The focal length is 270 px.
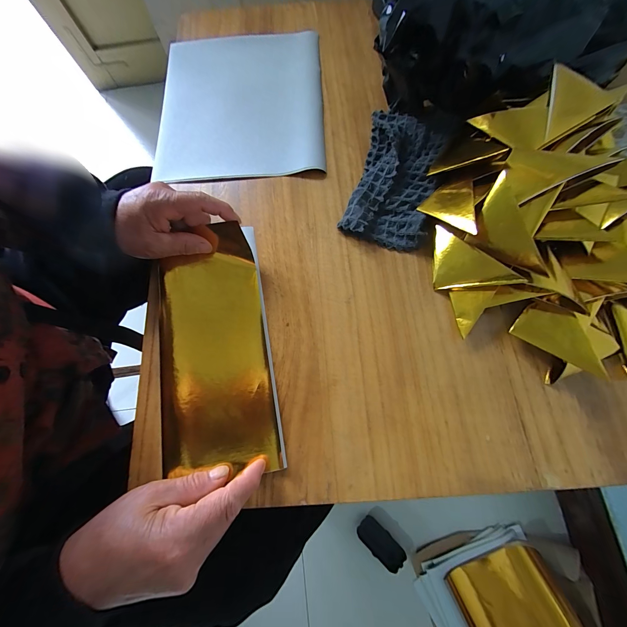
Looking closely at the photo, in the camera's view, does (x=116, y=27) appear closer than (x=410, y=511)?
No

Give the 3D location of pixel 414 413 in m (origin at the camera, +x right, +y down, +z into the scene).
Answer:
(0.093, 0.092, 0.251)

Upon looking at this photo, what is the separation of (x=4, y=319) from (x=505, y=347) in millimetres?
427

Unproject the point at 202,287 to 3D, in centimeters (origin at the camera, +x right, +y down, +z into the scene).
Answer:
(-11.4, -2.7, 28.0)

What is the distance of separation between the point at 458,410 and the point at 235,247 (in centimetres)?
26.9

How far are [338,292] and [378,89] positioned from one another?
0.936 ft

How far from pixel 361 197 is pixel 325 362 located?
7.23 inches

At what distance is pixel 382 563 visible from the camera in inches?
23.01

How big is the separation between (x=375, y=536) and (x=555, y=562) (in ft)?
1.20

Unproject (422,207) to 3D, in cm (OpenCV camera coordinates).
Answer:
(11.8, -11.4, 29.2)

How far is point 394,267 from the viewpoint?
29.1 centimetres

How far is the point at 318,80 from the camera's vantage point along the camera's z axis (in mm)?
373

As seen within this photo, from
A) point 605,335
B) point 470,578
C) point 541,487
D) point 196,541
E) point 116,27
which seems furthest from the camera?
point 116,27

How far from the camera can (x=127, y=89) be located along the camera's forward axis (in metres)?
0.94

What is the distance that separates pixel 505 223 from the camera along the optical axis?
24.7 cm

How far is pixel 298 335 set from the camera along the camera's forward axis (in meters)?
0.28

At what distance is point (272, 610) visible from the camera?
24.46 inches

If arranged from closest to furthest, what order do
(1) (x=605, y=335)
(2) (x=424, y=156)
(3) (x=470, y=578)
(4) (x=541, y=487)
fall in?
(4) (x=541, y=487), (1) (x=605, y=335), (2) (x=424, y=156), (3) (x=470, y=578)

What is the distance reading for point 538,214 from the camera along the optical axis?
0.23m

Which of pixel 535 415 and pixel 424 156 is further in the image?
pixel 424 156

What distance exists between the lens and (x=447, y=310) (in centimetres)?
27.6

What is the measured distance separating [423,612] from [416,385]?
65.1 cm
